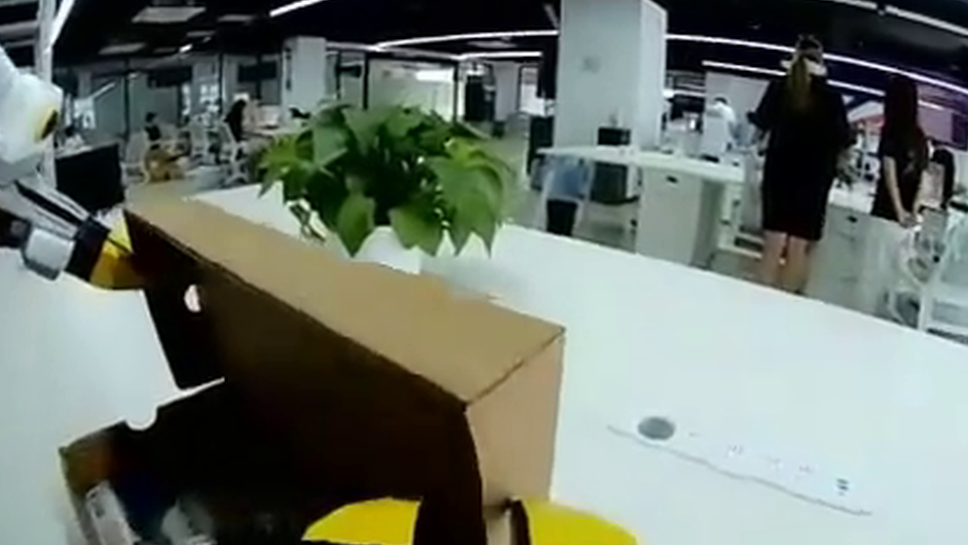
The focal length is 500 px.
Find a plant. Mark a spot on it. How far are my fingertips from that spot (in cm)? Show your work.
Where the fingertips would meet: at (508, 467), depth: about 12.8 cm
Plant: at (410, 171), depth: about 65.0 cm
Ahead = object depth - fingertip depth = 65.0 - 12.8 = 52.2 cm
Right of the fingertips: about -8.7 cm
Down from the fingertips: about -18.1 cm
Distance = sqrt(ahead^2 + right^2 + down^2) = sqrt(52.2^2 + (-8.7)^2 + (-18.1)^2) = 55.9 cm
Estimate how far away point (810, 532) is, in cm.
30.1
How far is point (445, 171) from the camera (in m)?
0.643
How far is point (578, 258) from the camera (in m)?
1.003
